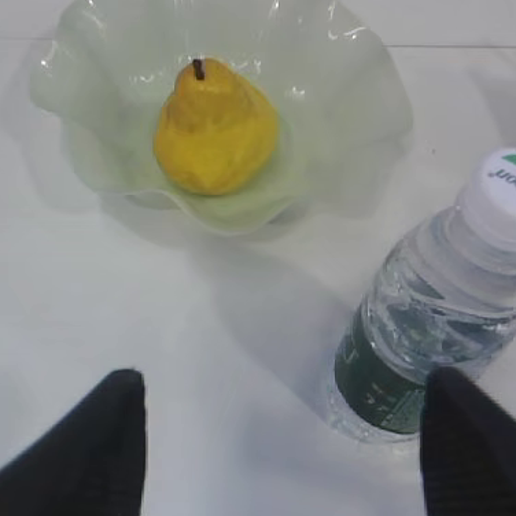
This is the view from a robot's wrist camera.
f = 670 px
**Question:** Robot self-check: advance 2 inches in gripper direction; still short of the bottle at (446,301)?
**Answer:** yep

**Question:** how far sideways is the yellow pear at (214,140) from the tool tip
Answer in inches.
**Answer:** 1.4 inches to the left

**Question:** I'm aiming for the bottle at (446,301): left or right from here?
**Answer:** right

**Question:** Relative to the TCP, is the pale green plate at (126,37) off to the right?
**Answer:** nope

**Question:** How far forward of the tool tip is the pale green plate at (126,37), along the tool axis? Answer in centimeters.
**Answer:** 35.1 centimeters

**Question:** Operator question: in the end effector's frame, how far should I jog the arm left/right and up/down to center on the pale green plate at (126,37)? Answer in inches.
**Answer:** 3.9 inches to the left, then 1.6 inches up

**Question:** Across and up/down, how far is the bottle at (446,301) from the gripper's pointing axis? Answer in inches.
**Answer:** 2.3 inches to the right, then 1.3 inches down

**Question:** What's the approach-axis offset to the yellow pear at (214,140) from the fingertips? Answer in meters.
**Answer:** 0.261 meters

